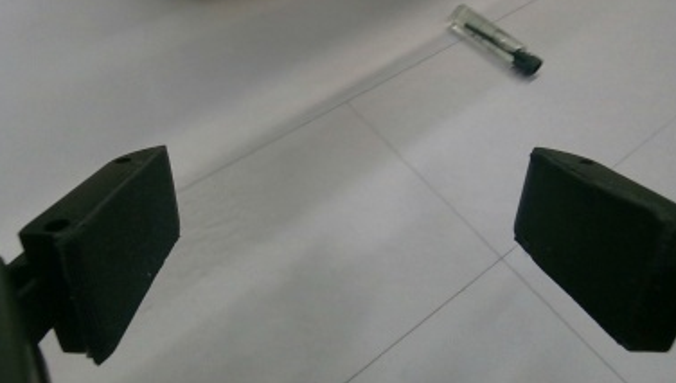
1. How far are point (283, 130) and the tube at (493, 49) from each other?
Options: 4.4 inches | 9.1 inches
4.4 inches
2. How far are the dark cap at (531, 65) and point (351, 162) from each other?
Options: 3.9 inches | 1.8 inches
3.9 inches
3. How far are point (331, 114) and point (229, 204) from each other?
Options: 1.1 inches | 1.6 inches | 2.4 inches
2.4 inches
